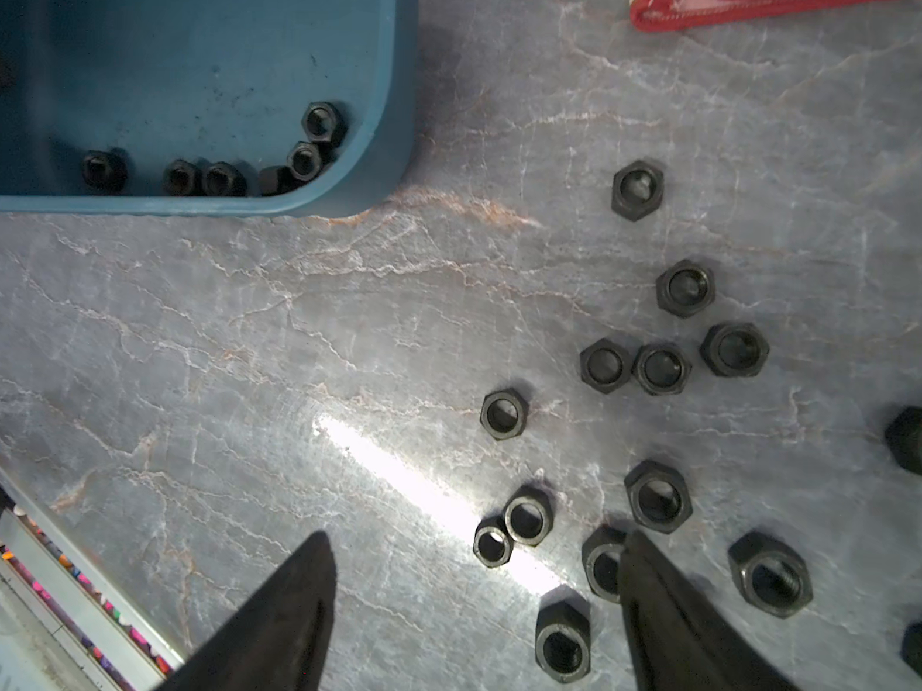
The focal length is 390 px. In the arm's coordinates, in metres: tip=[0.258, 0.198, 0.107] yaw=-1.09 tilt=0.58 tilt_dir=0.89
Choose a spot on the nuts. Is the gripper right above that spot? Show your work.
Nuts: at (661, 369)
Going straight down, the gripper lands at: (522, 464)
Error right in the picture ≈ 0.062 m
Error up in the picture ≈ 0.042 m
Picture right, in the arm's axes = (cos(yaw), sin(yaw)) = (cos(-1.09), sin(-1.09)) = (0.462, -0.887)
Picture up, in the arm's axes = (-sin(yaw), cos(yaw)) = (0.887, 0.462)
Move = error right · picture right + error up · picture up = 0.062 · (0.462, -0.887) + 0.042 · (0.887, 0.462) = (0.066, -0.036) m
New position = tip + move = (0.258, 0.198) + (0.066, -0.036) = (0.324, 0.162) m
Distance to move = √(0.066² + (-0.036)²) = 0.075 m
Lined up (within 0.02 m)? 0.075 ≥ 0.02, so no
